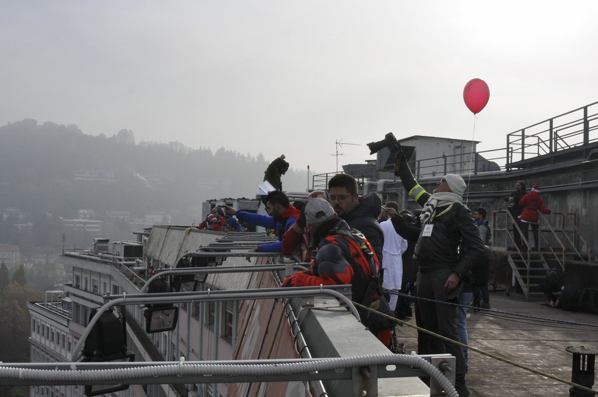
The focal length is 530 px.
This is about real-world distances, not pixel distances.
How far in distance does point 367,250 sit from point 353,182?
4.32ft

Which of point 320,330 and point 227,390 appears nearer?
point 320,330

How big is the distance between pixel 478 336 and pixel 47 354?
36955mm

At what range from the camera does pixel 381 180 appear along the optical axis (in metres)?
28.7

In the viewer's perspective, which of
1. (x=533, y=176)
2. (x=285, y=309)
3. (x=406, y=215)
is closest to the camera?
(x=285, y=309)

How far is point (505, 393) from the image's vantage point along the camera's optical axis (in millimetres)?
5581

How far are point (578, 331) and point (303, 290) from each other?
26.5ft

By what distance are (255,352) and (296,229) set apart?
178 cm

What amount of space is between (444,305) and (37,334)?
135 feet

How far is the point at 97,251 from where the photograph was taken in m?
33.0

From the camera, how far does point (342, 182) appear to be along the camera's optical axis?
17.2 ft

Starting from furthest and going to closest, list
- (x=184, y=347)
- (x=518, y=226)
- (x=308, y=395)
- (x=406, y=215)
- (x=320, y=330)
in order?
(x=518, y=226), (x=184, y=347), (x=406, y=215), (x=320, y=330), (x=308, y=395)

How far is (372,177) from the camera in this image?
34808 mm

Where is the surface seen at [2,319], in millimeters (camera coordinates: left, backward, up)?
(24934, -46366, -10221)

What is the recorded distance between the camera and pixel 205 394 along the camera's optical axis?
8.00m

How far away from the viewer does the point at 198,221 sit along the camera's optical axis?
60.1 m

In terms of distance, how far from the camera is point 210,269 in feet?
17.2

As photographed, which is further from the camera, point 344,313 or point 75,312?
point 75,312

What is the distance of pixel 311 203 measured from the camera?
4.28 metres

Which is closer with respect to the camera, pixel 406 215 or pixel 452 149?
pixel 406 215

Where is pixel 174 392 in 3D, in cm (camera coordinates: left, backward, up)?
(223, -964, -349)

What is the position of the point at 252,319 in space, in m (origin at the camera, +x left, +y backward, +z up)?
(0.49, -5.72, -1.30)

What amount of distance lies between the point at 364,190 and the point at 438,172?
760 centimetres
